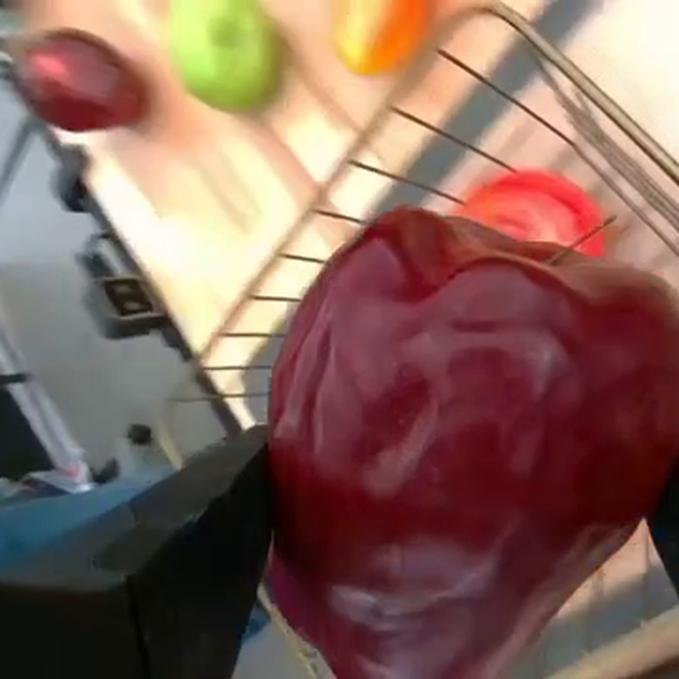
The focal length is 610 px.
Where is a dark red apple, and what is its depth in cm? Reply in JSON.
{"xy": [83, 87], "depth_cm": 45.3}
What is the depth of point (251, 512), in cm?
9.0
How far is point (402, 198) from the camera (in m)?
0.386
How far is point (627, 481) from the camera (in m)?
0.083
